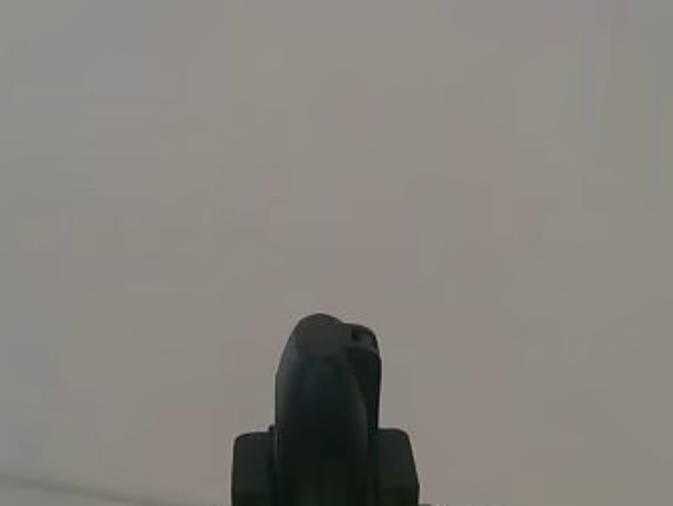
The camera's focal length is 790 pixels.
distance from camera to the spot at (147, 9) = 533 mm
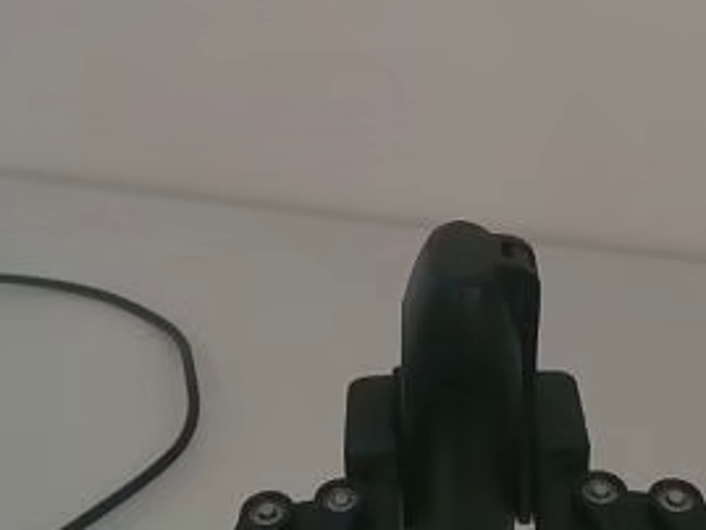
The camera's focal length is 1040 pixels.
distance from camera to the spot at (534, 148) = 494 mm
